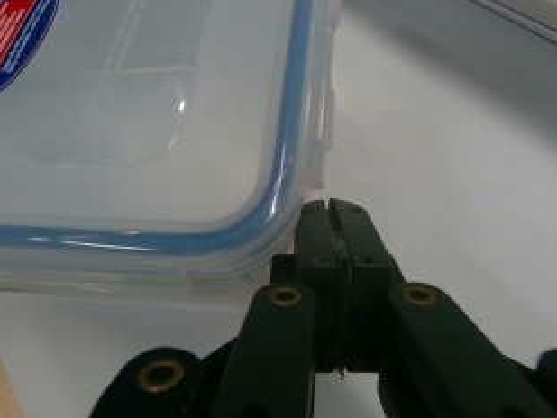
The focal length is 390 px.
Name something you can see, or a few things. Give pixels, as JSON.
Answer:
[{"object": "container", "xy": [110, 110]}]

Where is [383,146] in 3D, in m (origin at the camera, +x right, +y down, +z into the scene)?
(0.042, -0.025, 0.156)

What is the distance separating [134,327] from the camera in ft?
0.474

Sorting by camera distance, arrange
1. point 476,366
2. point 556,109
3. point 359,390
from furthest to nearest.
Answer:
point 556,109 → point 359,390 → point 476,366

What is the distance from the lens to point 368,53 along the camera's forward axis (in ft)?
0.589

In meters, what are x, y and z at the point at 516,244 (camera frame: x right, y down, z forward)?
(0.081, 0.012, 0.129)

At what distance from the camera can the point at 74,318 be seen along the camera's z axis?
151mm

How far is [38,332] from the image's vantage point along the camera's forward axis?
0.495ft

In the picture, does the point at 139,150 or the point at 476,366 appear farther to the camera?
the point at 139,150

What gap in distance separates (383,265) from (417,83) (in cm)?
11.7

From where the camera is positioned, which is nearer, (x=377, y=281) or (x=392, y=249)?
(x=377, y=281)

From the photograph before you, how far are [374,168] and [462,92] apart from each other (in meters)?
0.051

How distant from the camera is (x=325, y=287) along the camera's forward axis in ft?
0.257

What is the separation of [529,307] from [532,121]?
0.073 metres

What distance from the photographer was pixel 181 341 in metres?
0.133

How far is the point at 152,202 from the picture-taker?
164 millimetres

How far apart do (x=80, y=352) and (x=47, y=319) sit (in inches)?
0.81

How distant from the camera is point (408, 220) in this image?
5.53 inches
